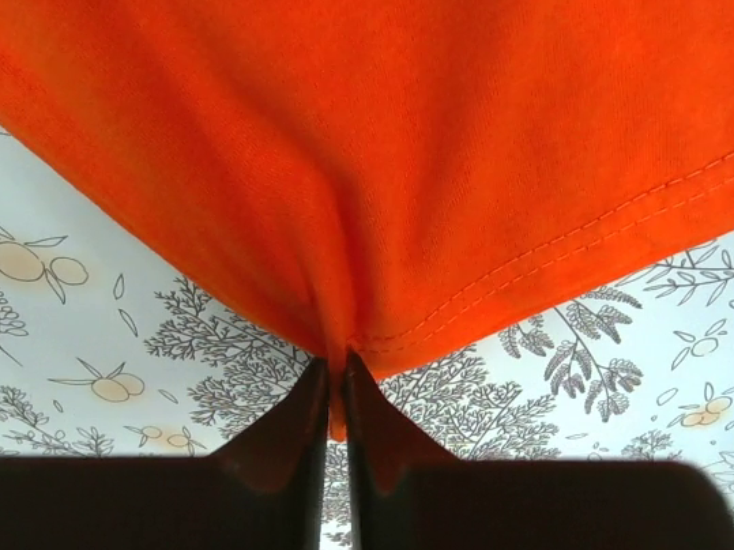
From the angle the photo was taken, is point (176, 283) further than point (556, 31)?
Yes

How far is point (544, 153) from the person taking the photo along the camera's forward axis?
0.113 m

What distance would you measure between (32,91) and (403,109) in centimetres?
6.7

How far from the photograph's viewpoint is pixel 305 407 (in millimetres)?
100

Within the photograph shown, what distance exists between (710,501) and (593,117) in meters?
0.092

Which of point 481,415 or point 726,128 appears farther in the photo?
point 481,415

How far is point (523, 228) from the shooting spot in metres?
0.125

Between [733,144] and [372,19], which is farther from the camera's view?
[733,144]

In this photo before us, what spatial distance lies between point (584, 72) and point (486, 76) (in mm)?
19

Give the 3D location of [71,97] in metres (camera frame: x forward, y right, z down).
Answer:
(0.094, -0.053, -0.032)

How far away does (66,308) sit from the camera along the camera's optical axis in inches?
4.99

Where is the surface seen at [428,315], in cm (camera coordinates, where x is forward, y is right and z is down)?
(13.7, 1.5, 1.0)

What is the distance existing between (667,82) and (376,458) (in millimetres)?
90

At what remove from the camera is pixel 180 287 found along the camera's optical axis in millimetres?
127

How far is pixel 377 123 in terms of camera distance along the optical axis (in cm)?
10.5

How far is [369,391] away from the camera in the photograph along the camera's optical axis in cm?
11.2

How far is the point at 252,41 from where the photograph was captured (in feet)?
0.302

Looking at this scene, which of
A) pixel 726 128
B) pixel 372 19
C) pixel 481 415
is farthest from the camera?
pixel 481 415

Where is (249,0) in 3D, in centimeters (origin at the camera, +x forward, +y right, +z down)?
(8.8, -1.9, -4.5)

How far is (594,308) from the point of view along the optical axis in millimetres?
148

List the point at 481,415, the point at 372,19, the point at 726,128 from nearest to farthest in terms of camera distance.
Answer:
the point at 372,19
the point at 726,128
the point at 481,415

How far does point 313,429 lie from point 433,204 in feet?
0.178
